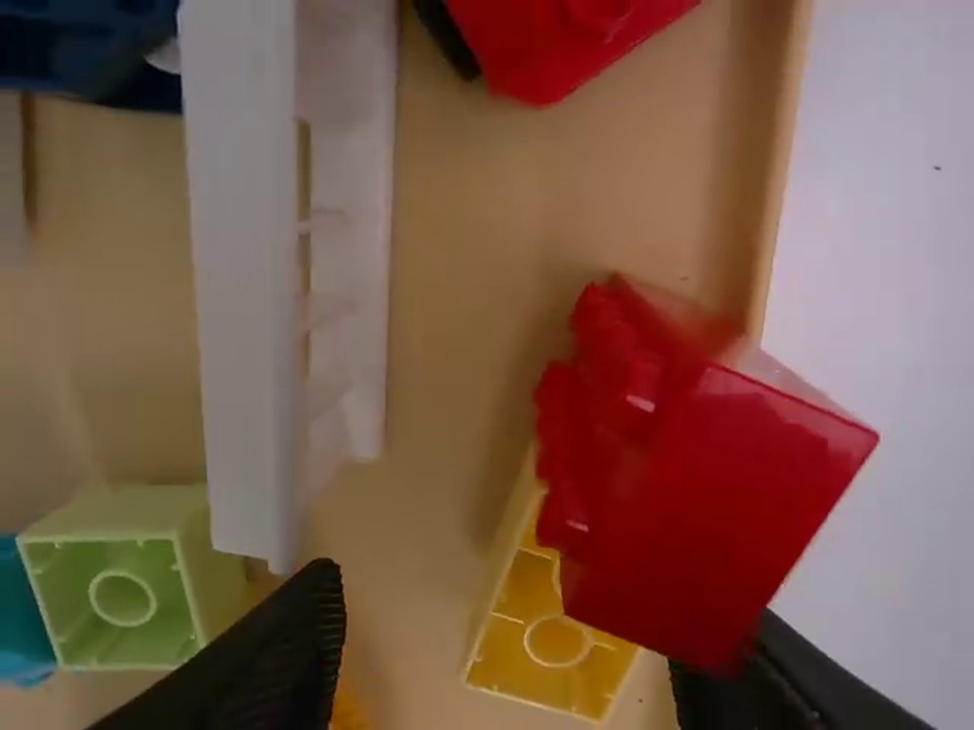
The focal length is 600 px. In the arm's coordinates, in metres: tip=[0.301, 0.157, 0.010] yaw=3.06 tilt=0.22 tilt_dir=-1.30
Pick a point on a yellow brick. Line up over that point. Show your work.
Yellow brick: pixel (556, 648)
Spot straight below the gripper: (510, 532)
Gap right in the picture ≈ 0.008 m
Gap up in the picture ≈ -0.027 m
Picture right, in the arm's axes = (cos(yaw), sin(yaw)) = (cos(3.06), sin(3.06)) = (-0.997, 0.082)
Picture up, in the arm's axes = (-sin(yaw), cos(yaw)) = (-0.082, -0.997)
Move = gap right * picture right + gap up * picture up = 0.008 * (-0.997, 0.082) + (-0.027) * (-0.082, -0.997) = (-0.006, 0.028) m
New position = tip + move = (0.301, 0.157) + (-0.006, 0.028) = (0.295, 0.185) m
Length of the move = sqrt((-0.006)^2 + 0.028^2) = 0.029 m
Lined up to begin with (within 0.02 m)? 0.029 >= 0.02, so no
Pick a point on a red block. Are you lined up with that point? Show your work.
Red block: pixel (716, 510)
Spot straight below the gripper: (510, 532)
Gap right in the picture ≈ 0.024 m
Gap up in the picture ≈ 0.028 m
Picture right, in the arm's axes = (cos(yaw), sin(yaw)) = (cos(3.06), sin(3.06)) = (-0.997, 0.082)
Picture up, in the arm's axes = (-sin(yaw), cos(yaw)) = (-0.082, -0.997)
Move = gap right * picture right + gap up * picture up = 0.024 * (-0.997, 0.082) + 0.028 * (-0.082, -0.997) = (-0.026, -0.026) m
New position = tip + move = (0.301, 0.157) + (-0.026, -0.026) = (0.275, 0.131) m
Length of the move = sqrt((-0.026)^2 + (-0.026)^2) = 0.037 m
Lined up (within 0.02 m)? 0.037 >= 0.02, so no
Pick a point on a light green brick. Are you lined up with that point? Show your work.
Light green brick: pixel (131, 577)
Spot straight below the gripper: (510, 532)
Gap right in the picture ≈ -0.074 m
Gap up in the picture ≈ -0.011 m
Picture right, in the arm's axes = (cos(yaw), sin(yaw)) = (cos(3.06), sin(3.06)) = (-0.997, 0.082)
Picture up, in the arm's axes = (-sin(yaw), cos(yaw)) = (-0.082, -0.997)
Move = gap right * picture right + gap up * picture up = -0.074 * (-0.997, 0.082) + (-0.011) * (-0.082, -0.997) = (0.075, 0.005) m
New position = tip + move = (0.301, 0.157) + (0.075, 0.005) = (0.376, 0.162) m
Length of the move = sqrt(0.075^2 + 0.005^2) = 0.075 m
Lined up (within 0.02 m)? 0.075 >= 0.02, so no
